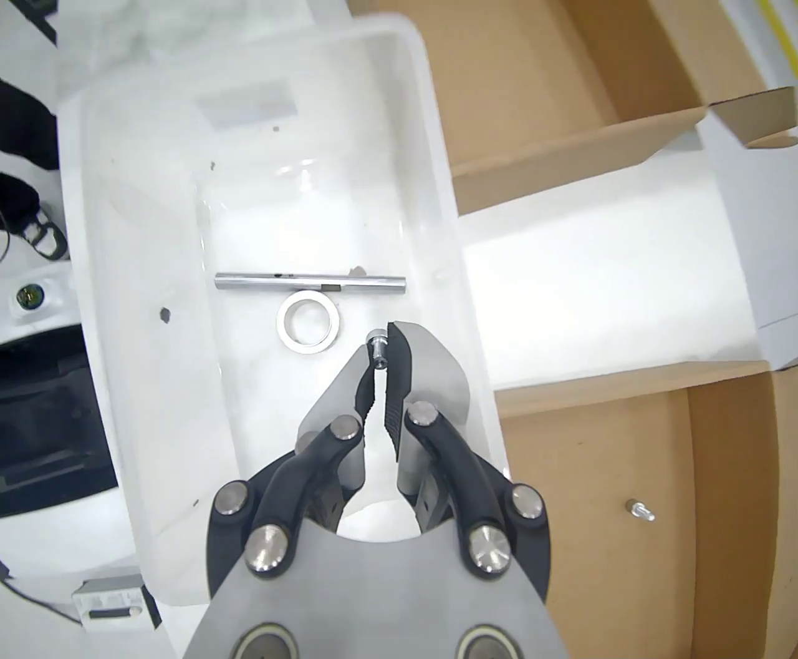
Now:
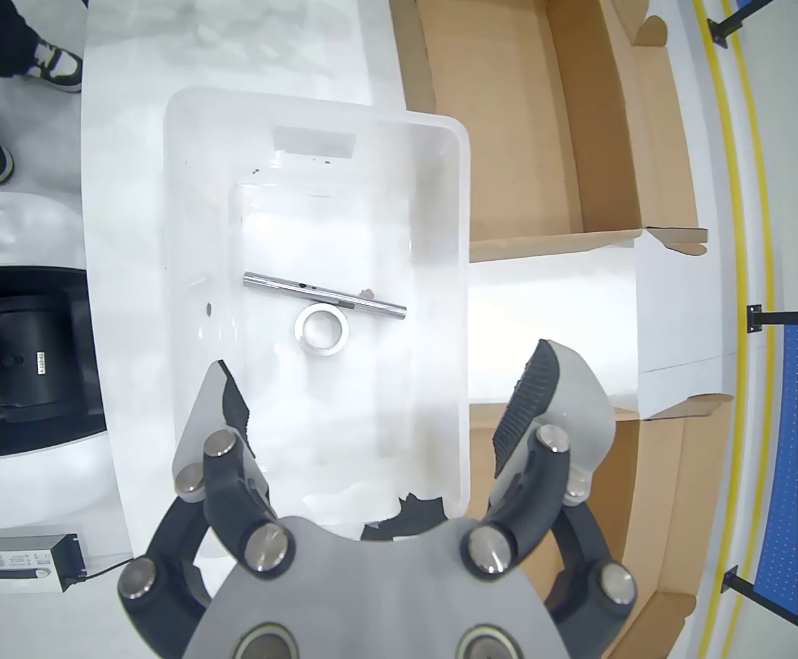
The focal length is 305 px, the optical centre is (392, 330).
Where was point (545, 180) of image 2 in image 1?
[559, 92]
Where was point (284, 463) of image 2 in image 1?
hidden
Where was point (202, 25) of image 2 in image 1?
[150, 45]
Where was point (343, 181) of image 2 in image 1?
[308, 152]
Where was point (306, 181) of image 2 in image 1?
[270, 164]
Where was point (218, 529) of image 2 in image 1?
on the gripper
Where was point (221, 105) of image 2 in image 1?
[132, 88]
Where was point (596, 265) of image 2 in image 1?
[658, 180]
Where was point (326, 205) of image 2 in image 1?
[296, 184]
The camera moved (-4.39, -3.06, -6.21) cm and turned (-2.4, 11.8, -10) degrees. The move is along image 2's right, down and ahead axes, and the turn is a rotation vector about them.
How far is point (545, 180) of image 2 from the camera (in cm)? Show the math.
Match in image 1: (559, 92)
Lens distortion: too large to triangulate
Depth by eye: about 35.1 cm
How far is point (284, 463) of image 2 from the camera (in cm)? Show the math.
Match in image 1: hidden, so can't triangulate
Depth by eye: about 29.0 cm
